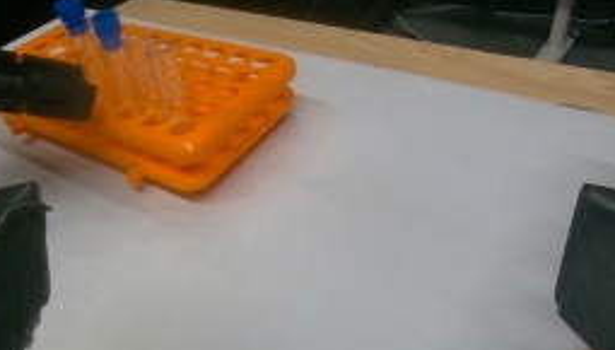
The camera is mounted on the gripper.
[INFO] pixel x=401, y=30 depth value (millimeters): 1903
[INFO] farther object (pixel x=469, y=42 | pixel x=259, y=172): pixel x=469, y=42
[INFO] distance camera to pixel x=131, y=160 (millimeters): 338
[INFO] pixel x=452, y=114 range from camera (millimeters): 388
